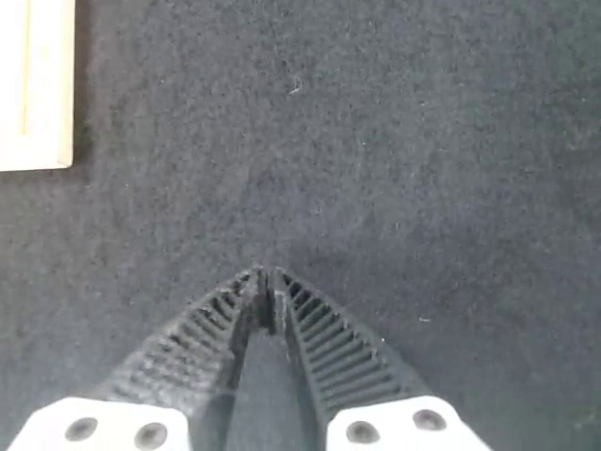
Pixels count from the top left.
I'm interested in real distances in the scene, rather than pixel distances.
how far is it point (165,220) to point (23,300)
0.054 m
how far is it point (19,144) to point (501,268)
0.160 m
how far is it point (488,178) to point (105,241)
0.125 m
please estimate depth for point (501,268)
0.133 m
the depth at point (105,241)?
0.141 m
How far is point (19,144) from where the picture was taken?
0.141 m
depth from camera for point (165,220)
0.140 m
